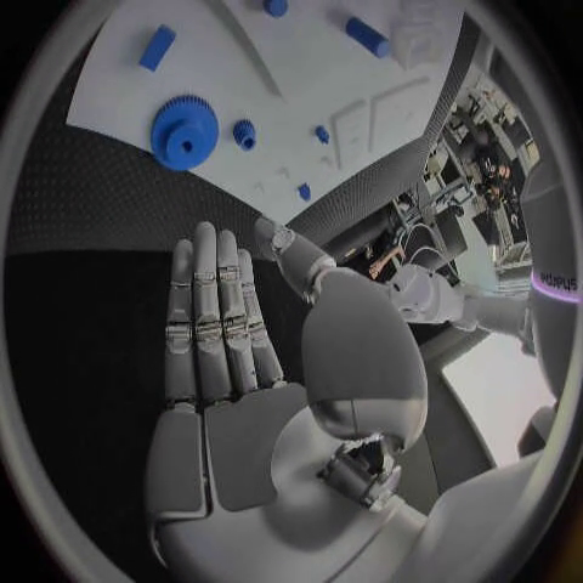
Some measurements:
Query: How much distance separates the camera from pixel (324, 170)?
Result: About 25.8 cm
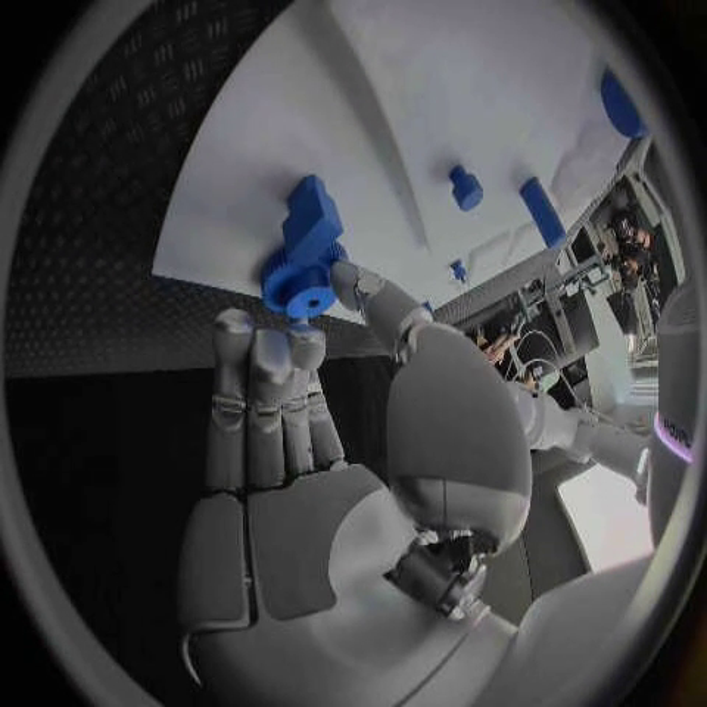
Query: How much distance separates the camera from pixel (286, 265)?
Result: About 10.5 cm
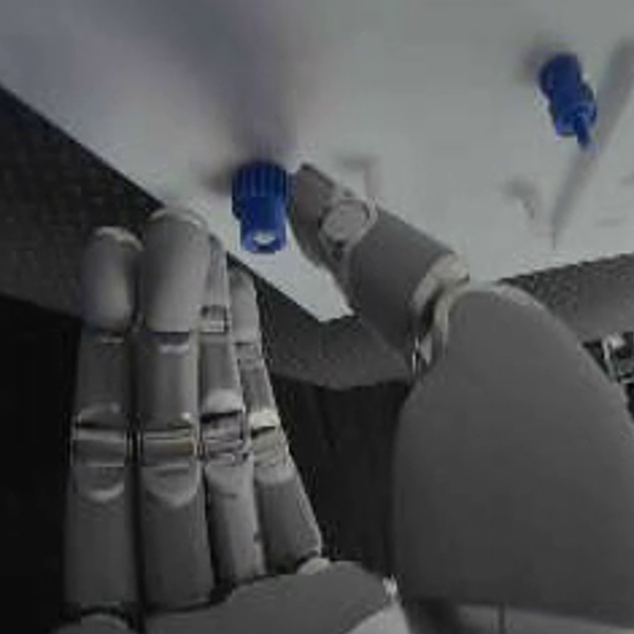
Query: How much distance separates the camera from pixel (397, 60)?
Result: About 8.8 cm
